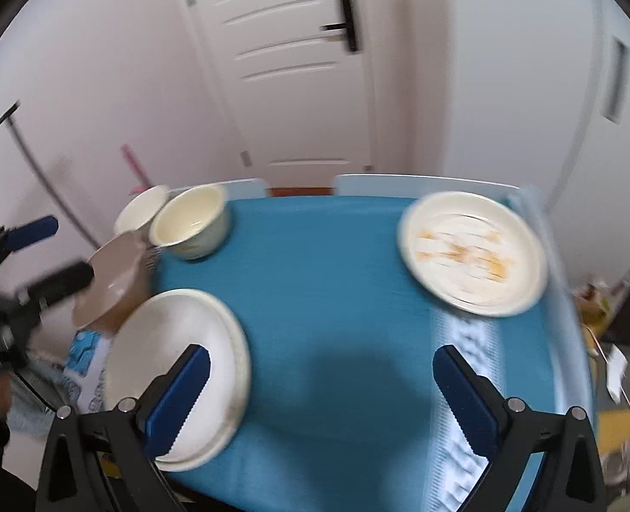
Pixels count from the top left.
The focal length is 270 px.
Let me know the depth of the spot at x=537, y=347. A rough figure will do. About 0.19 m.
What is the true 3D distance from the spot at x=318, y=486 to the spot at x=288, y=132? A rough figure will do. About 1.48 m.
distance from the spot at x=135, y=332 to the spot at x=227, y=142? A rough figure will do. About 1.43 m.
Which one's nearer, the spot at x=135, y=332 or the spot at x=518, y=346? The spot at x=518, y=346.
Please report the distance between the lens and the spot at x=227, y=142. A rough figure will do. About 1.43 m.
In terms of depth, which comes first from the camera: the spot at x=229, y=280 or the spot at x=288, y=132? The spot at x=229, y=280.
What distance is the spot at x=318, y=486 from the camera at? A rough figure will do. About 0.17 m.
